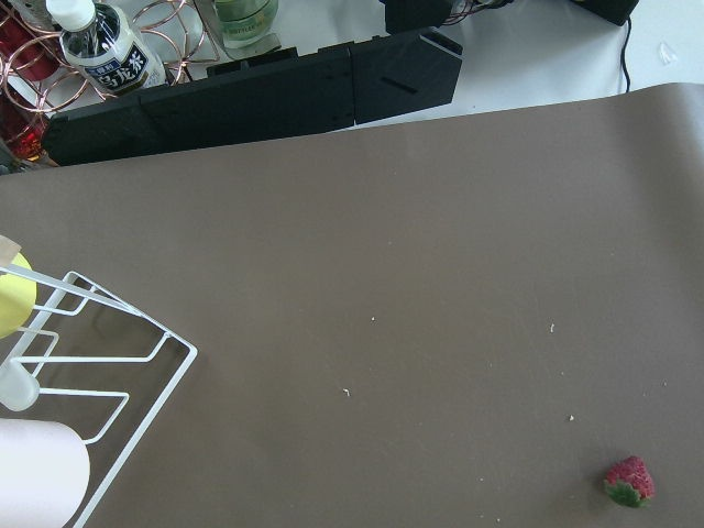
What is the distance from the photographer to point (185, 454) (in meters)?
0.403

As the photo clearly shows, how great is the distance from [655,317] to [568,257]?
8.3cm

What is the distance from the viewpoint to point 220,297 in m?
0.434

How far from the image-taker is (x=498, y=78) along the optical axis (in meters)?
0.591

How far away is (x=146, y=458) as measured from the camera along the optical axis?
15.90 inches

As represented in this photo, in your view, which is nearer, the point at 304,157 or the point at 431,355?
the point at 431,355

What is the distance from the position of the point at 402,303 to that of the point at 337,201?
10.6cm

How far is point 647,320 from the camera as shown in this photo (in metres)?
0.416

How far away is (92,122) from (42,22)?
0.468 feet

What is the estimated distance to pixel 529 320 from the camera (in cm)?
42.0

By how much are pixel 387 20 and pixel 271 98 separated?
0.203 metres

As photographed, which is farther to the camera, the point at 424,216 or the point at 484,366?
the point at 424,216

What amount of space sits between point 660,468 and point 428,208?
0.891ft

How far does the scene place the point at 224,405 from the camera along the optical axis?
412 mm

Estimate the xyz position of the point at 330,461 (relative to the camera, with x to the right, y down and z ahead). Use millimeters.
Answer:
(-17, 151, 398)

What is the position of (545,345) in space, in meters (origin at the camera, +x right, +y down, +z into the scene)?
(0.156, 0.064, 0.414)

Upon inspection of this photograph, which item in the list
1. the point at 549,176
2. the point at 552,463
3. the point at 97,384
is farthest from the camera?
the point at 549,176

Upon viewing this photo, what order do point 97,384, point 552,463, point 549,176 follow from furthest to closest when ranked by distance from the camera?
1. point 549,176
2. point 97,384
3. point 552,463

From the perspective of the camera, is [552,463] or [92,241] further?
[92,241]

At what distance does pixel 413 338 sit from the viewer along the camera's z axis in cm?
41.9

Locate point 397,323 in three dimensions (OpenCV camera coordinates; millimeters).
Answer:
(37, 47, 423)

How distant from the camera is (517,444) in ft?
1.300

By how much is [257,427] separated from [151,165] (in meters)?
0.252
